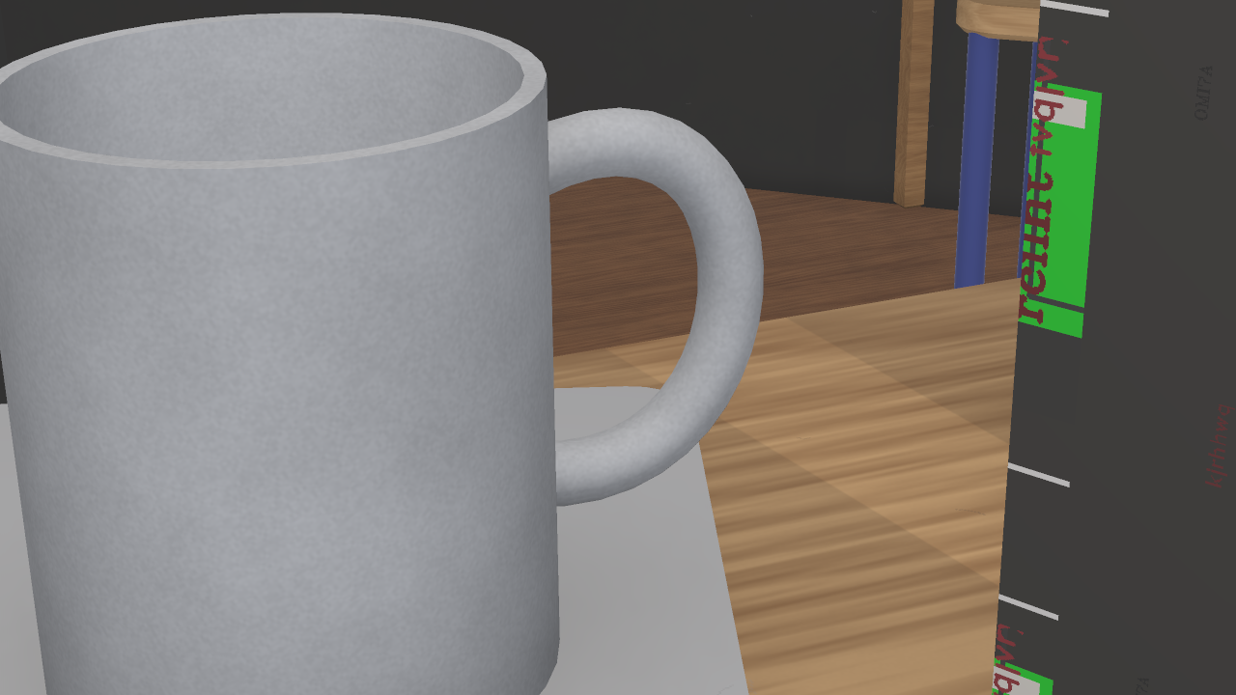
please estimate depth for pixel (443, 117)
About 0.309 m from the camera.

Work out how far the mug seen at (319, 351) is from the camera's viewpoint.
That's 0.254 m.

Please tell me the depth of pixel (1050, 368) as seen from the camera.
Roughly 0.180 m.

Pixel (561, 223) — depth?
The depth is 2.717 m.

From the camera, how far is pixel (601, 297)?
Around 2.473 m.

